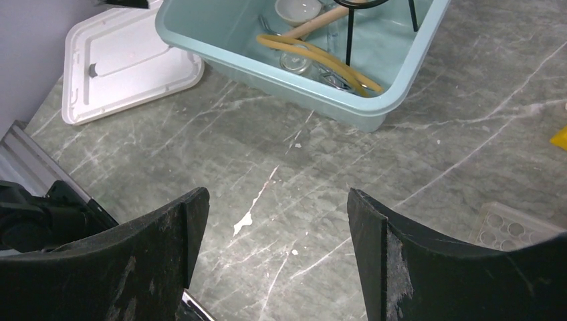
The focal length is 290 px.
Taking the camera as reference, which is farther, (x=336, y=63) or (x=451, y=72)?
(x=451, y=72)

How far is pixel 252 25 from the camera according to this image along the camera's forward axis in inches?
17.80

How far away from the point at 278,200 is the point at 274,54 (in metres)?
0.222

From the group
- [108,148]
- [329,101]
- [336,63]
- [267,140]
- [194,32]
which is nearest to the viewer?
[329,101]

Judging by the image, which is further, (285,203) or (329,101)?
(285,203)

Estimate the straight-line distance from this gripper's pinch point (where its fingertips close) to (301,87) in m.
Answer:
0.140

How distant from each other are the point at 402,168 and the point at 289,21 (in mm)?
252

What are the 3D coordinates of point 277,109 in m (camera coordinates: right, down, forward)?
(-0.016, -0.073, 0.425)

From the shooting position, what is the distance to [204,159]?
441 millimetres

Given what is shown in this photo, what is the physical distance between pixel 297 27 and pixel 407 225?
1.254 ft

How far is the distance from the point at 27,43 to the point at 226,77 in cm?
40.3

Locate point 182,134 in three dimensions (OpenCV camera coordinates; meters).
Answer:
(-0.170, -0.040, 0.463)

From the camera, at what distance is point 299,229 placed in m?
0.377

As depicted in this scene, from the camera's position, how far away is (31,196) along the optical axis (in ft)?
1.308

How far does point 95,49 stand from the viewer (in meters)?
0.563

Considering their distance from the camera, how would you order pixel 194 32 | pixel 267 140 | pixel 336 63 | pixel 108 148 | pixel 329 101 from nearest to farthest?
pixel 329 101 → pixel 336 63 → pixel 194 32 → pixel 267 140 → pixel 108 148

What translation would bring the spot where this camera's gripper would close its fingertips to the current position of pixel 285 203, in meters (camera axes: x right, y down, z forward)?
(0.001, 0.041, 0.241)

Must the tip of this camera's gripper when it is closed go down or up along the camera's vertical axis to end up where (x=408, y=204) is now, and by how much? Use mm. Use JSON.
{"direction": "down", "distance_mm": 36}

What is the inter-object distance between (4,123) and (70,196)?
0.818 feet

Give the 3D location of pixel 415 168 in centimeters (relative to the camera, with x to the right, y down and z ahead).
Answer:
(15.5, 1.1, 35.4)

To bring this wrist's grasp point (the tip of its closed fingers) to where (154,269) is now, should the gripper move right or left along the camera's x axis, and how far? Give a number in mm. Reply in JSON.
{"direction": "left", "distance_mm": 37}

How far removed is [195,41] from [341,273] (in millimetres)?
313

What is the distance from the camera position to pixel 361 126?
0.359 metres

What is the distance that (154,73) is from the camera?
1.654 ft

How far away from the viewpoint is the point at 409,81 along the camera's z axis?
234 millimetres

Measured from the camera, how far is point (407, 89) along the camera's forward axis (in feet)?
0.779
